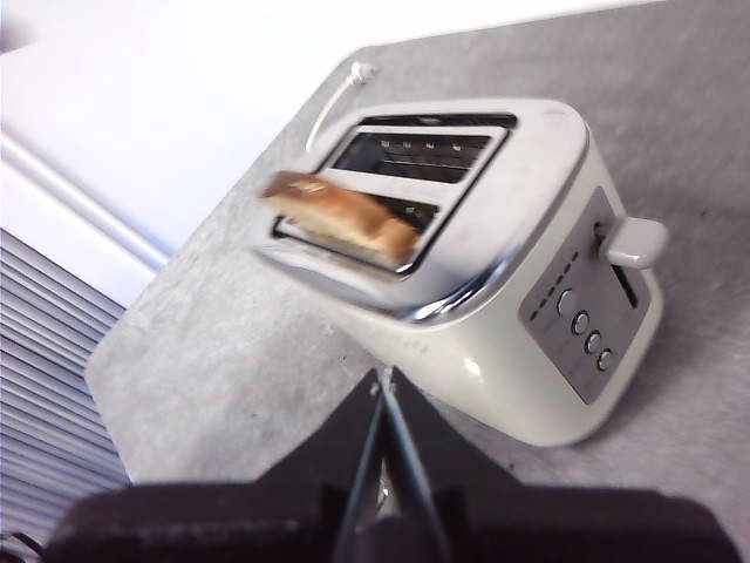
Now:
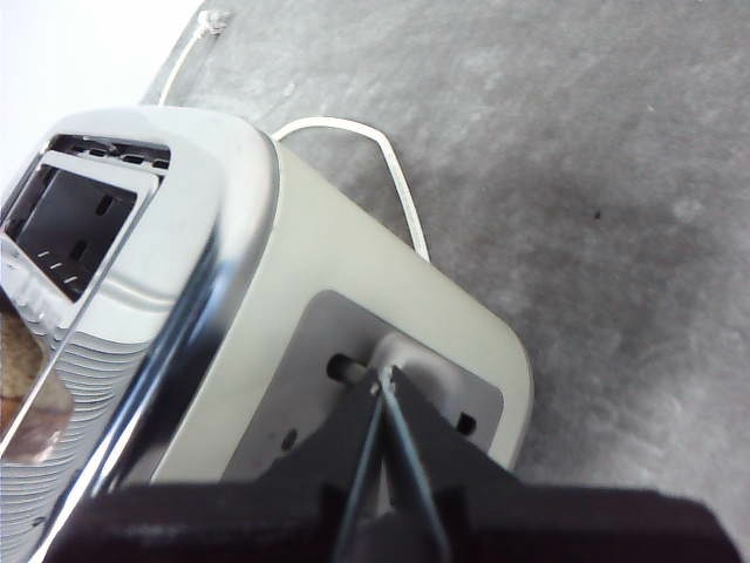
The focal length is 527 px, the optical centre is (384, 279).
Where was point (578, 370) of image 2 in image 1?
[689, 303]
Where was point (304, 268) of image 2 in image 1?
[594, 174]
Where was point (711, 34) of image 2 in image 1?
out of view
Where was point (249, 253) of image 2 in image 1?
[582, 157]
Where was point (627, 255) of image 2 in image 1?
[725, 238]
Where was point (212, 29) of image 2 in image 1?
[362, 79]
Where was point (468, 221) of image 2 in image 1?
hidden
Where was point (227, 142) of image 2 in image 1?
[558, 113]
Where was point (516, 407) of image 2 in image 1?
[656, 308]
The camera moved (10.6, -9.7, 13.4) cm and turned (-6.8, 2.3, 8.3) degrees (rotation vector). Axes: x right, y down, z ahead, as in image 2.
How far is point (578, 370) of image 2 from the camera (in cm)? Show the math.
In image 1: (689, 303)
Lens distortion: small
Corrected for the turn = (689, 303) rotated by (6.8, -2.3, -8.3) degrees = (659, 199)
Shift in y = 199 − 370 = -171 px
Pixels from centre = 199 − 279 = -80 px
Depth = (focal length × move down − pixels from centre × move ahead) / shift = (527 × (-9.7) − (-80) × 13.4) / (-171) = (-5111.9 − (-1072)) / (-171) = -4039.9 / (-171) = 23.6 cm
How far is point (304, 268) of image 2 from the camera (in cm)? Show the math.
In image 1: (594, 174)
Lens distortion: small
Corrected for the turn = (594, 174) rotated by (6.8, -2.3, -8.3) degrees = (555, 81)
Shift in x = 555 − 304 = 251 px
Pixels from centre = 555 − 384 = 171 px
Depth = (focal length × move right − pixels from centre × move ahead) / shift = (527 × 10.6 − 171 × 13.4) / 251 = (5586.2 − 2291.4) / 251 = 3294.8 / 251 = 13.1 cm
